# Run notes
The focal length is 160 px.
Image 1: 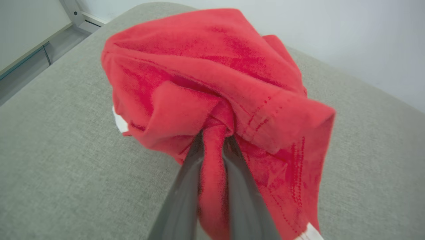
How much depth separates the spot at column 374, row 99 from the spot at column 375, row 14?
The spot at column 375, row 14 is 0.081 m farther back.
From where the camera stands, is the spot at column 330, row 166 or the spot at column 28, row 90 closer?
Going with the spot at column 330, row 166.
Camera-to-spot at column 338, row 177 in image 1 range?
The depth is 0.125 m.
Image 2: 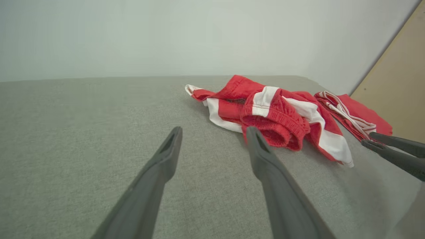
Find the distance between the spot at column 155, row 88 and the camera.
It's 0.337 m away.
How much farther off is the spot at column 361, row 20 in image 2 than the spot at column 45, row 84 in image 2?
0.457 m more distance.
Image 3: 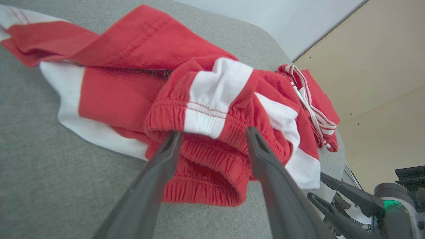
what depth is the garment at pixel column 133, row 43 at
Depth: 0.094 m.
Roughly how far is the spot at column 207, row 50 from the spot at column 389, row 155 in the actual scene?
Approximately 1.298 m.
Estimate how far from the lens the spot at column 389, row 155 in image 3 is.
It's 0.865 m away.
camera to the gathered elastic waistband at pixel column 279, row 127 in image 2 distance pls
Maybe 0.228 m.
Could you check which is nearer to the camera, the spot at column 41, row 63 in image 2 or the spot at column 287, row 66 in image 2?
That would be the spot at column 41, row 63 in image 2.
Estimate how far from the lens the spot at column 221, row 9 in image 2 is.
Maybe 0.503 m.
